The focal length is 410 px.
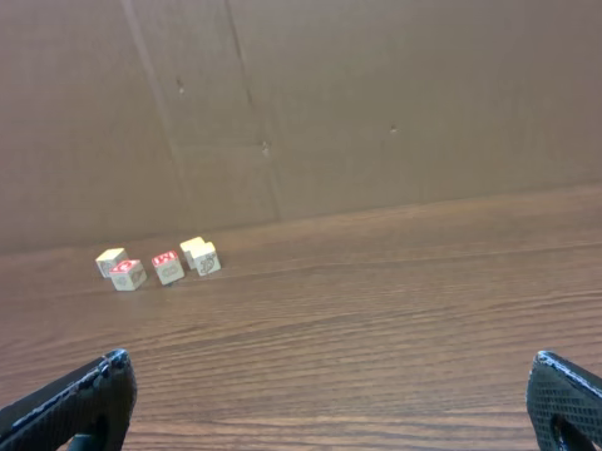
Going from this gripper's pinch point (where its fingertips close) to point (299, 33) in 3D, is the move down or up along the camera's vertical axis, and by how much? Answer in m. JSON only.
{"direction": "up", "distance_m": 0.287}

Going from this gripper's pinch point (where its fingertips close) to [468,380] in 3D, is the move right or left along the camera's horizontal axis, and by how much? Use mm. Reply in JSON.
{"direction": "right", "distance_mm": 123}

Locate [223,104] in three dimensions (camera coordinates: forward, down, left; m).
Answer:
(0.593, -0.174, 0.110)

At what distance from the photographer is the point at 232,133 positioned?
61.0 cm

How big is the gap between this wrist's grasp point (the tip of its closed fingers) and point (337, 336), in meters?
0.299

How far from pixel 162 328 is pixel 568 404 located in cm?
44.1

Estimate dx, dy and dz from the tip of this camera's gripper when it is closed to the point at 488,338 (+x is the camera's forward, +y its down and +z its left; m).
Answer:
(0.243, 0.063, -0.155)

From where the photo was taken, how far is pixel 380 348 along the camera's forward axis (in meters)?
0.356

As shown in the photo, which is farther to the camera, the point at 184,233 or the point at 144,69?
the point at 184,233

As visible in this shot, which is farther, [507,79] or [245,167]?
[245,167]

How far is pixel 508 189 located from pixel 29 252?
82.7cm

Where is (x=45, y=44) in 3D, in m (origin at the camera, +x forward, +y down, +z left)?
(0.599, -0.258, 0.362)

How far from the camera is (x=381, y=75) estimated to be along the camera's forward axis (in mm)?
539

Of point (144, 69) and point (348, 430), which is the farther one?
point (144, 69)

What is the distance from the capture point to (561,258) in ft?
1.355

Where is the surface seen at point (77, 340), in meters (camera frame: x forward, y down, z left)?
(0.475, 0.130, 0.252)

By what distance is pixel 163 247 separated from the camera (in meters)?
0.668

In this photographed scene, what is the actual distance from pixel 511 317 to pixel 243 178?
428 mm

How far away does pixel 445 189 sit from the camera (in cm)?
59.4

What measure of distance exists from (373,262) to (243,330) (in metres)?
0.172

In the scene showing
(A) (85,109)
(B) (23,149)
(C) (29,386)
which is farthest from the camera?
(B) (23,149)

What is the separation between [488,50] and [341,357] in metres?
0.423

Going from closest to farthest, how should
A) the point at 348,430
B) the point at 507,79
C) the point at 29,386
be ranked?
the point at 348,430 → the point at 29,386 → the point at 507,79

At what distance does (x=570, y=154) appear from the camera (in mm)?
542

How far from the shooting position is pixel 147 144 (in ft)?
2.110

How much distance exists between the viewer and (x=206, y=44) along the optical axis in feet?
1.834

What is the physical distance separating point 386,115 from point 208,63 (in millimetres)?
257
